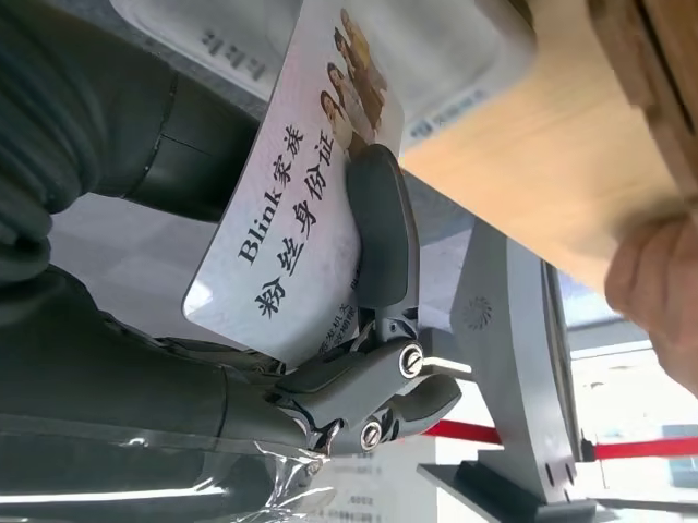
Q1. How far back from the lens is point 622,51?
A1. 8.9 cm

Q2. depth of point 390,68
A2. 16.5 cm

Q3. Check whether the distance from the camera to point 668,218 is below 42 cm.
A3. yes

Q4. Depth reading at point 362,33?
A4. 15.0 cm

